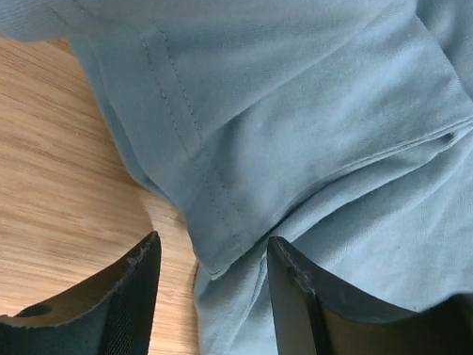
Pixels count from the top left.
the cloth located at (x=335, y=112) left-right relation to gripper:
right
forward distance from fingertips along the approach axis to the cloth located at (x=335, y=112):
2.7 centimeters
